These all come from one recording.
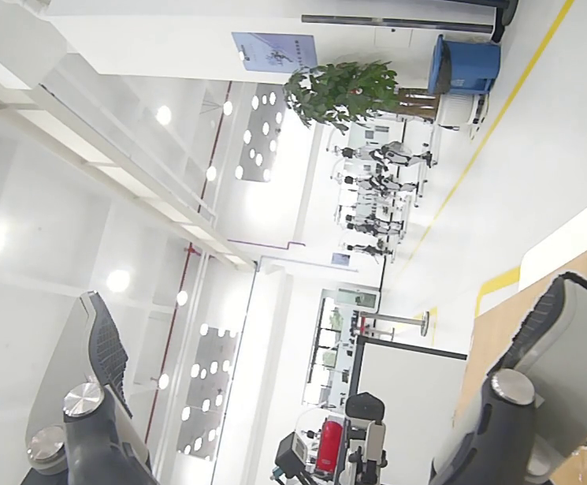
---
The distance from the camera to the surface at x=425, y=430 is 90 cm.
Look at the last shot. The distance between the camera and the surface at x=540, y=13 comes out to 260 cm.
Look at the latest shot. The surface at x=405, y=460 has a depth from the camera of 89 cm.
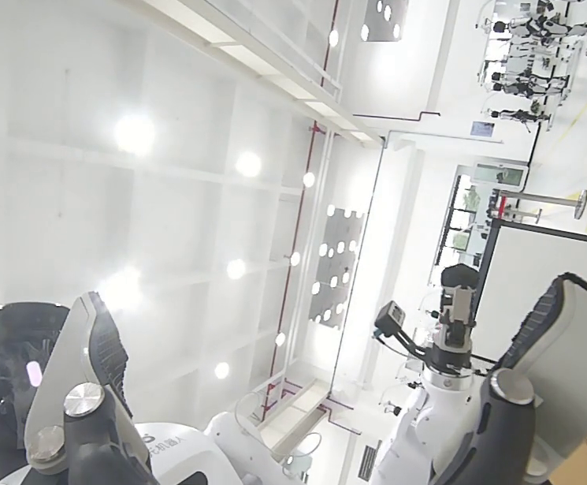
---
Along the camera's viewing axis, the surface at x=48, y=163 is 473 cm out.
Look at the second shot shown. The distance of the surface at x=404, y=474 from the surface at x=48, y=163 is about 540 cm.
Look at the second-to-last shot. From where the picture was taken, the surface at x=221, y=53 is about 420 cm away.
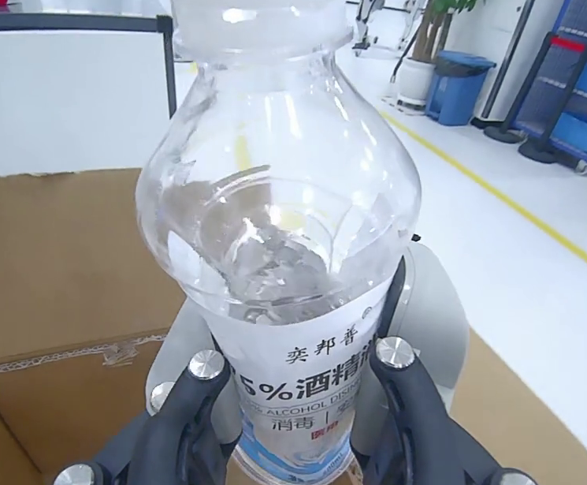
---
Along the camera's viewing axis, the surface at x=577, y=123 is 292 cm out.
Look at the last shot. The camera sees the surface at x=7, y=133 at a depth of 63 cm.
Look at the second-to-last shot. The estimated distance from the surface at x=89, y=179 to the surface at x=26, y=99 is 117 cm.
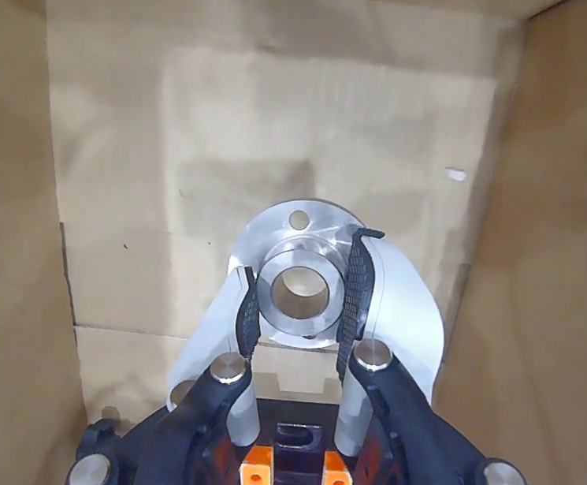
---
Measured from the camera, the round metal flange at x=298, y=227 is 13 cm away.
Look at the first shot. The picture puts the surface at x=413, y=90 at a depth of 379 cm.
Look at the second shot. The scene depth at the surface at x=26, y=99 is 447 cm.
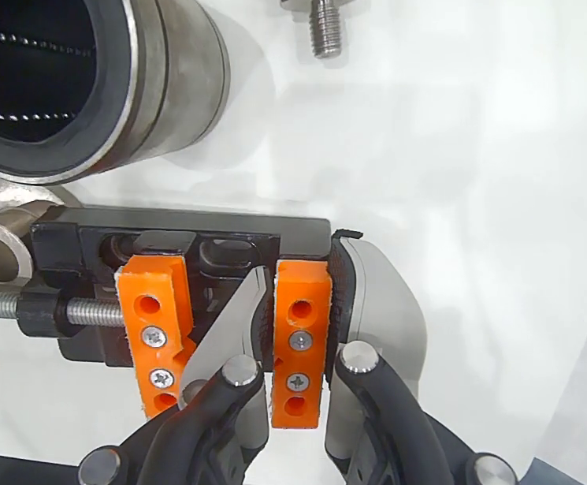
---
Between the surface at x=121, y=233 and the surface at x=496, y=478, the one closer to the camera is the surface at x=496, y=478.
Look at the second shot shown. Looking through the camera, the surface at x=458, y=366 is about 54 cm away.
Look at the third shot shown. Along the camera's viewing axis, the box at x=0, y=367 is 26 cm out.
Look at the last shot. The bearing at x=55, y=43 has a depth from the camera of 10 cm.
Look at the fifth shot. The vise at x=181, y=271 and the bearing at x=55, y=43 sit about 7 cm from each other.
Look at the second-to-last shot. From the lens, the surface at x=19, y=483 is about 19 cm away.
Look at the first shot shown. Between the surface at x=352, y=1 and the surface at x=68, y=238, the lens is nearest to the surface at x=352, y=1.
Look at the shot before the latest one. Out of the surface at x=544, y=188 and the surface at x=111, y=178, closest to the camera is the surface at x=544, y=188.
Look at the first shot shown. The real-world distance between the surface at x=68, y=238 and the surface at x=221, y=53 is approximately 378 cm.
